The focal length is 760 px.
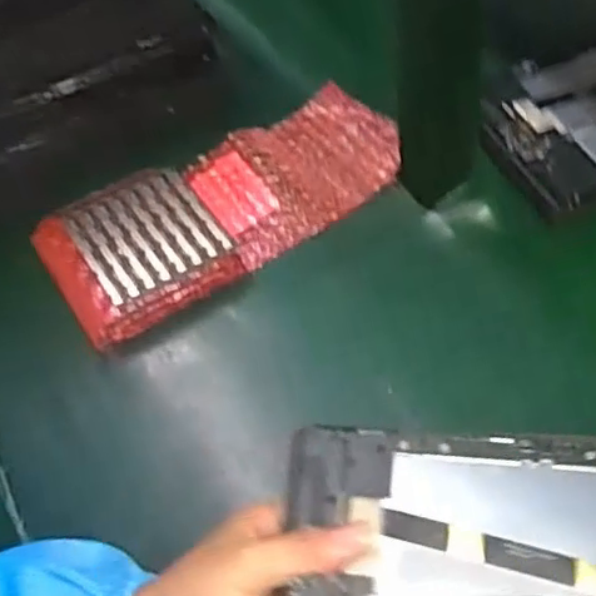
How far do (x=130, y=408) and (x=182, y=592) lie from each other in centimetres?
19.8

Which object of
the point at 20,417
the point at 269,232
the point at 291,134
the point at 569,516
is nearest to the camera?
the point at 569,516

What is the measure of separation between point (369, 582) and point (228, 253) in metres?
0.283

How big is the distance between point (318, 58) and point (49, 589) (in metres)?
0.558

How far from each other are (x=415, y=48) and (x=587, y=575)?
0.522 metres

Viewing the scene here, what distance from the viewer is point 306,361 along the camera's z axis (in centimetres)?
51.2

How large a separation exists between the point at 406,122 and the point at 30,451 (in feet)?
1.563

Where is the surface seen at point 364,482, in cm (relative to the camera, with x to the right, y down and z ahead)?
(3.2, 8.9, 35.4)

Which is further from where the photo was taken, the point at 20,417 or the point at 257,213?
the point at 257,213

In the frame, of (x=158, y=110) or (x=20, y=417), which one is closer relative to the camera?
(x=20, y=417)

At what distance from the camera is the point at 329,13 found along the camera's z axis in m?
0.714

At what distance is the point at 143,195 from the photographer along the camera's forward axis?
588mm

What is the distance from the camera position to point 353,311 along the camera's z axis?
0.525 m

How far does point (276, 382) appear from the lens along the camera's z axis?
0.507m

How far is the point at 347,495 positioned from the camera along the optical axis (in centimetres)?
35.1

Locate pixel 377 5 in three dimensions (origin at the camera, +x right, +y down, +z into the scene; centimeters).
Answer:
(7.2, -24.7, 69.0)

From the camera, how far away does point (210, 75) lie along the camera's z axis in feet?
2.063

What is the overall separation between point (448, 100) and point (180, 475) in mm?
449

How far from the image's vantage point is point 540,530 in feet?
1.106

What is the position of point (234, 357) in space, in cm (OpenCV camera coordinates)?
(-4.1, 4.2, 52.1)

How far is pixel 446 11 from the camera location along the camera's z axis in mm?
673

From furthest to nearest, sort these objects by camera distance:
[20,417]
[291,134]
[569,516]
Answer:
[291,134] → [20,417] → [569,516]

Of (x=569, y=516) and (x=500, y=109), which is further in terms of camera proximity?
(x=500, y=109)
